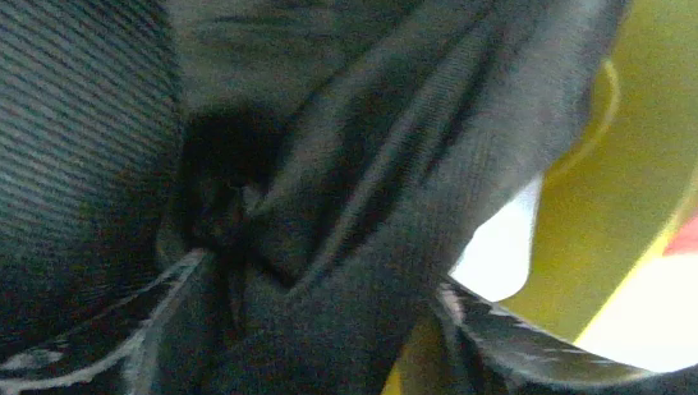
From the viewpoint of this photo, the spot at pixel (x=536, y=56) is 13cm away.
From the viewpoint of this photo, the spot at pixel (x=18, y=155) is 9cm away.
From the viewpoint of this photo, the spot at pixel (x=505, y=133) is 12cm away.
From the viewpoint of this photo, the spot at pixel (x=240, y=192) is 15cm away.
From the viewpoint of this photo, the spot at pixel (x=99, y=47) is 9cm away.
